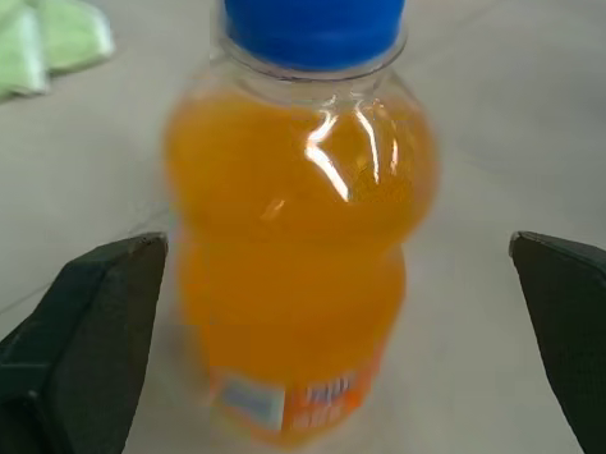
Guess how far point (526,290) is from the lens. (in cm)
9.8
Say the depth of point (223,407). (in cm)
16.3
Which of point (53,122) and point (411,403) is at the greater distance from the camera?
point (53,122)
